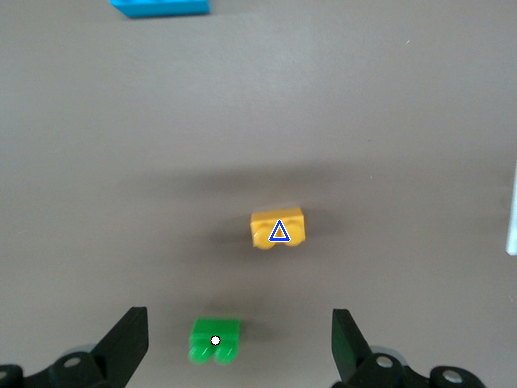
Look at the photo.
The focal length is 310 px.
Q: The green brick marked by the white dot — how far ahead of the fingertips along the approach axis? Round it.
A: about 23 cm
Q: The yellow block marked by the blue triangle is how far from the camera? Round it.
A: about 37 cm
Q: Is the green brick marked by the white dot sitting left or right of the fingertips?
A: left
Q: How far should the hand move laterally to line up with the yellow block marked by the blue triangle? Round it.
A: right by 3 cm
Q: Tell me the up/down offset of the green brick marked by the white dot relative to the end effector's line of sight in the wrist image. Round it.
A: down by 15 cm
